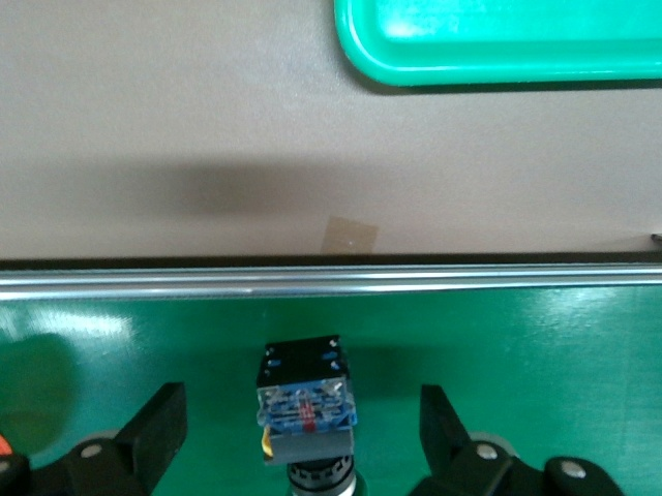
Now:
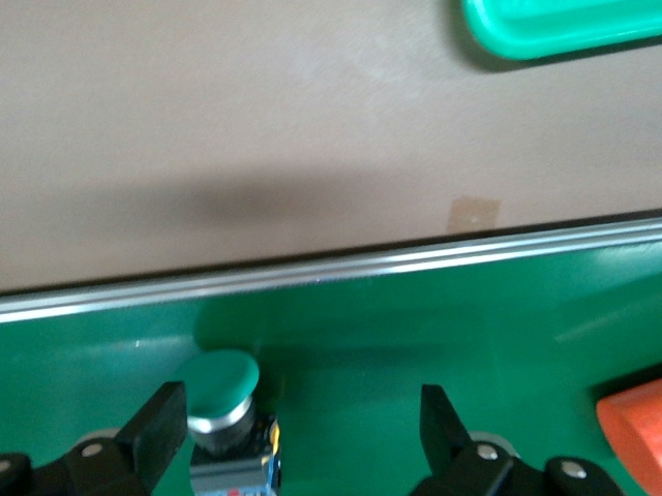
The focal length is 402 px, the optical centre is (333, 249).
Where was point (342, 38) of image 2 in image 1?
[219, 37]
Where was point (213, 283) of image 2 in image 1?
[27, 283]
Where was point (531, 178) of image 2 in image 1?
[410, 206]
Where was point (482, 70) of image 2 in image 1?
[365, 90]
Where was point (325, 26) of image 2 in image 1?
[200, 21]
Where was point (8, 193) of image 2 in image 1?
out of view
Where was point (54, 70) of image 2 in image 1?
out of view
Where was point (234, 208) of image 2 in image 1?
[94, 201]
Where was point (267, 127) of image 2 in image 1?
[133, 120]
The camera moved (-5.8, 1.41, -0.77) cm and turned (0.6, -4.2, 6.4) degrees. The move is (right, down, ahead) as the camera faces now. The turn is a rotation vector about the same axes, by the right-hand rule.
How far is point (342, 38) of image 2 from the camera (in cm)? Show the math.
Same point in image 1: (219, 37)
Lens distortion: small
Corrected for the turn = (219, 37) rotated by (-0.6, 4.2, -6.4) degrees = (229, 58)
Disparity in x = 229 - 342 = -113 px
Pixels from centre = 229 - 333 = -104 px
Depth = (focal length * move right - pixels from centre * move ahead) / disparity = (402 * (-5.8) - (-104) * (-0.77)) / (-113) = (-2331.6 - 80.08) / (-113) = -2411.68 / (-113) = 21.3 cm
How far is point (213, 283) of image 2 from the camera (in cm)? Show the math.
Same point in image 1: (27, 283)
Lens distortion: small
Corrected for the turn = (27, 283) rotated by (-0.6, 4.2, -6.4) degrees = (76, 316)
Disparity in x = 76 - 213 = -137 px
Pixels from centre = 76 - 333 = -257 px
Depth = (focal length * move right - pixels from centre * move ahead) / disparity = (402 * (-5.8) - (-257) * (-0.77)) / (-137) = (-2331.6 - 197.89) / (-137) = -2529.49 / (-137) = 18.5 cm
